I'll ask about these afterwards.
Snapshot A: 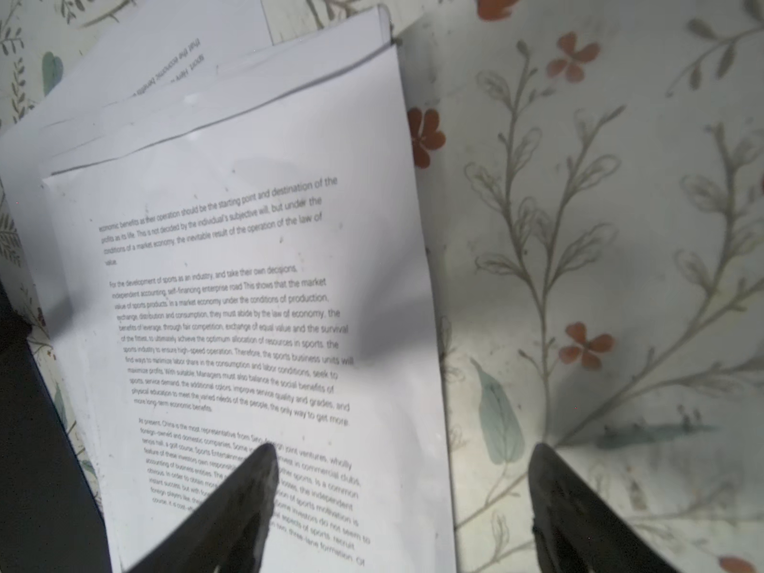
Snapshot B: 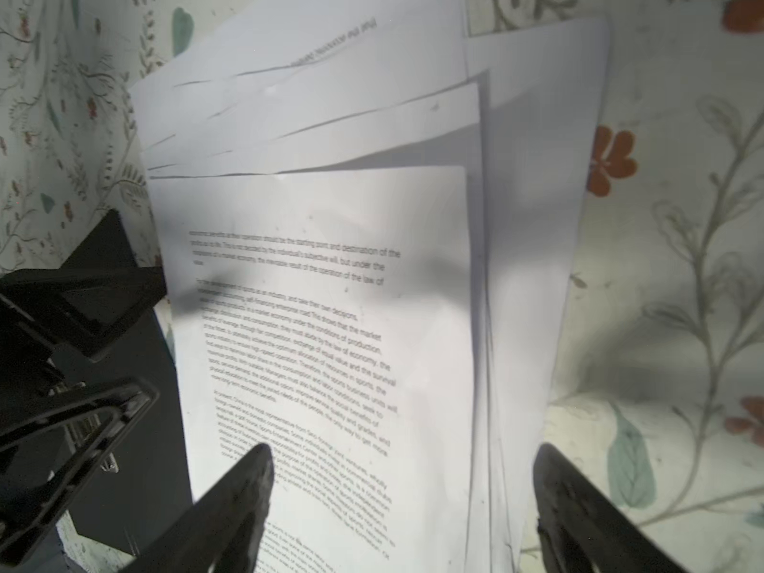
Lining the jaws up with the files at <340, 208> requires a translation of 1 inch left and 2 inches up.
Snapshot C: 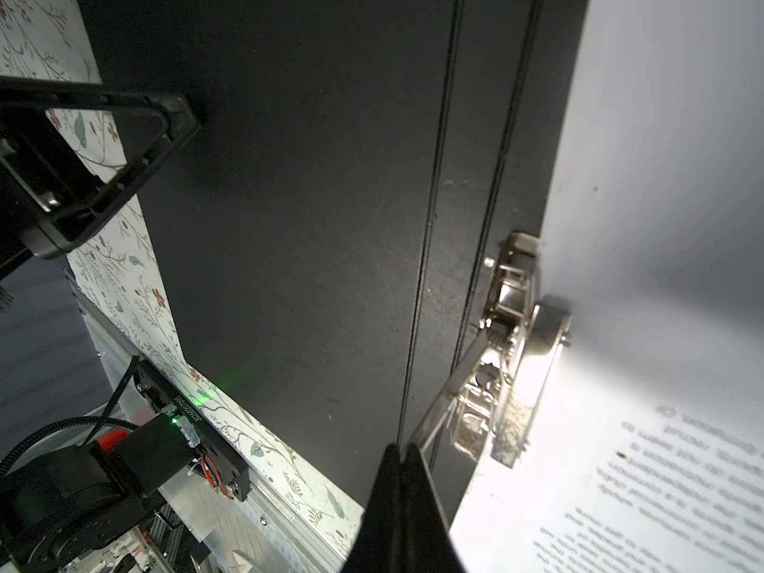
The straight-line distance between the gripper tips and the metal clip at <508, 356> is 2 inches.
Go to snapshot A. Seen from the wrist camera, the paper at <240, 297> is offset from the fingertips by 3 inches left.
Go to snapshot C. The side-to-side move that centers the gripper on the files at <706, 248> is 3 inches right.
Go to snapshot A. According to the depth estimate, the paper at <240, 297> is 6 inches from the camera.
